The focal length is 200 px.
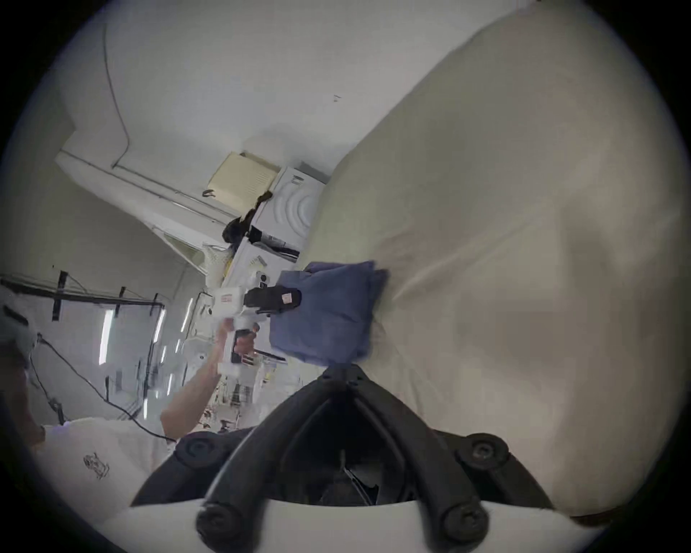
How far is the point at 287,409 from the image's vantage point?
64 millimetres

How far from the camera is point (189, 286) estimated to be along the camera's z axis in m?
3.805

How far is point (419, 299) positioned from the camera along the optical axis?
222 mm

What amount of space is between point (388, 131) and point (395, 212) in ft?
1.562

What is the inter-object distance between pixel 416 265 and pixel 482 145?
188mm

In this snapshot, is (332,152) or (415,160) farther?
(332,152)

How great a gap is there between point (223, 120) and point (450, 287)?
5.873ft

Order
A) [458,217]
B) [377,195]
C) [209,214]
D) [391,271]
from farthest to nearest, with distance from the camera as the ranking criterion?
[209,214] > [377,195] > [391,271] > [458,217]

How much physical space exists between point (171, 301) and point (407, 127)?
17.409ft

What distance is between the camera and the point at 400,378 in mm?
199

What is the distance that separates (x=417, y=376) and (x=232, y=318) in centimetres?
35.3

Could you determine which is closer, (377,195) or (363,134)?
(377,195)

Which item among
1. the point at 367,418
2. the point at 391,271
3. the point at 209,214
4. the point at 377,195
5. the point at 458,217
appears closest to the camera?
the point at 367,418

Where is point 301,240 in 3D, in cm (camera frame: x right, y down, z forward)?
(-27.6, -22.7, 123.3)

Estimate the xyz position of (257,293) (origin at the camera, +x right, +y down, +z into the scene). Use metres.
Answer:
(-0.165, 0.031, 0.360)

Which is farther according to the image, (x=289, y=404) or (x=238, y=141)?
(x=238, y=141)

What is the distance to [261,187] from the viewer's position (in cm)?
136.5

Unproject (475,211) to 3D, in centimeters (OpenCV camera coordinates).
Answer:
(13.9, -7.0, 18.3)

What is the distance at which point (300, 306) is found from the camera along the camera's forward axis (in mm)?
343

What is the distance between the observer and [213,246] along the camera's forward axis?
1.263 metres

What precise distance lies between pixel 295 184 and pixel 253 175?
15.74 inches

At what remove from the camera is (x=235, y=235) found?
1161mm

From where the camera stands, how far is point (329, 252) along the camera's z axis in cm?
57.9
